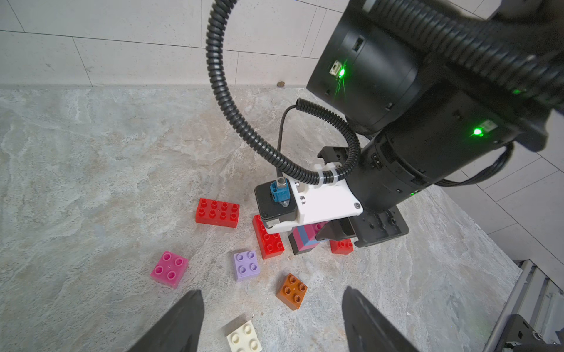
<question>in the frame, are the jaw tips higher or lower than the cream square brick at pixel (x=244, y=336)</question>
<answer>Higher</answer>
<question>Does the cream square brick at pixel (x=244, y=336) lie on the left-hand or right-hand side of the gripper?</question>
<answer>Left</answer>
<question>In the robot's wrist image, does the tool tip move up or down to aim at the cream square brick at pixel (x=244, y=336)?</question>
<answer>Down</answer>
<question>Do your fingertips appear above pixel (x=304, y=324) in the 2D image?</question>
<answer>Yes</answer>
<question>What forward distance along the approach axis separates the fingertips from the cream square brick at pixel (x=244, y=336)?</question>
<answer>About 64 millimetres</answer>
